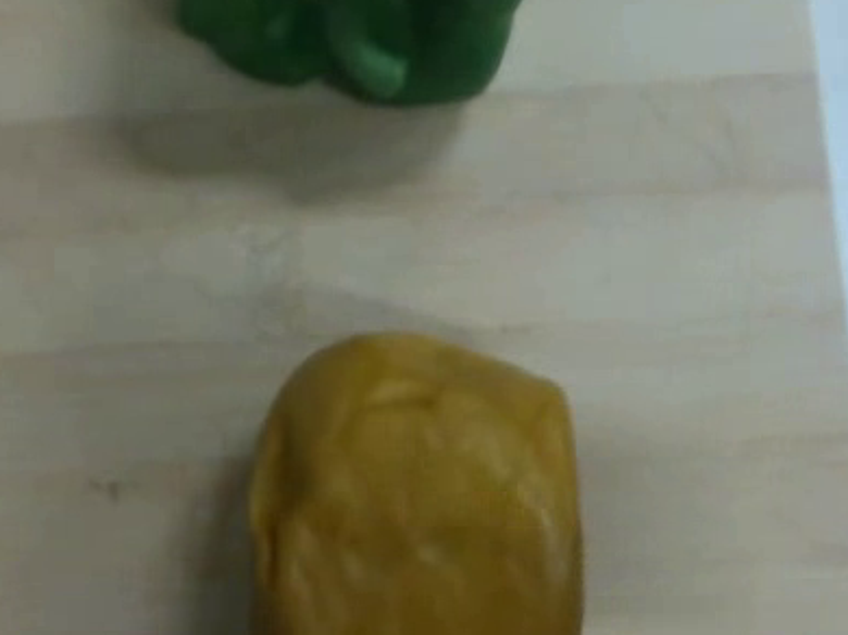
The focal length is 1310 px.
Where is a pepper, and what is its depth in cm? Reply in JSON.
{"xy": [357, 3], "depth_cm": 23.4}
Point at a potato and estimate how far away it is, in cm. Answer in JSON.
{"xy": [414, 599], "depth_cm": 20.0}
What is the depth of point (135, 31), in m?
0.27
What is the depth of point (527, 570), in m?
0.20
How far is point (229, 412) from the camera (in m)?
0.26
